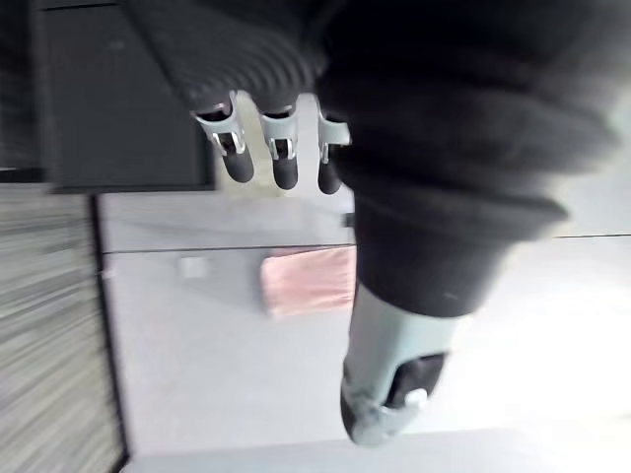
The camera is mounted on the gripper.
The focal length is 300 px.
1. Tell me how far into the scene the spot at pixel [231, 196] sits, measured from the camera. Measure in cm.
111.5 cm
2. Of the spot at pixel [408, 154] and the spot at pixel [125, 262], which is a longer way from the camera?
the spot at pixel [125, 262]
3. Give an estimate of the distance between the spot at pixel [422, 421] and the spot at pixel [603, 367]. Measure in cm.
82.8 cm
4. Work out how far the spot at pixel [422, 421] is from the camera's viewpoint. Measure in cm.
127.8 cm
